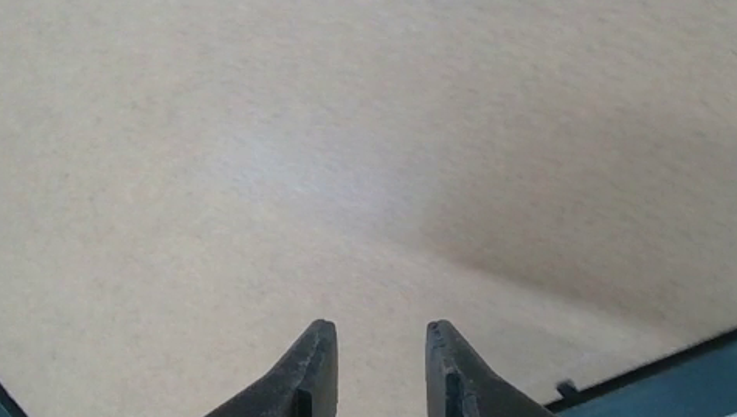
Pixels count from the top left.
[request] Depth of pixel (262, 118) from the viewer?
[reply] About 20.2 centimetres.
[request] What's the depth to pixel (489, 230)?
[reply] About 18.7 centimetres.
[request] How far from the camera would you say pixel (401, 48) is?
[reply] About 18.1 centimetres.
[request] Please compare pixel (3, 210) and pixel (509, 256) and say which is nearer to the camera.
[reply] Pixel (509, 256).
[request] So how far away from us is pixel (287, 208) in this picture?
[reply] About 20.9 centimetres.
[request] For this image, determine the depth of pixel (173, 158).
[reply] About 21.9 centimetres.
